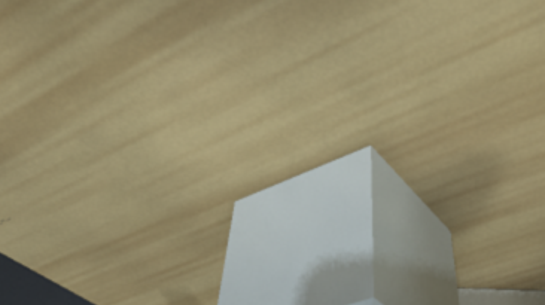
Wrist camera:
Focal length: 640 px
How far must the arm move sideways so the gripper is aligned with the spot at pixel x=355, y=275? In centimetres, please. Just the number. Use signs: + is right.
1.2
Lateral offset, tool tip to the cube at x=341, y=287? In centimetres, please. Just the number. Positive means right.
1.0
How far in front of the tool tip does the cube at x=341, y=287 sit along the gripper's axis, ignoring sideways offset? In centimetres, please. Just the number.
1.1
how far in front of the tool tip is the spot at pixel x=355, y=275, along the approach
In centimetres, please. Just the number.
1.2
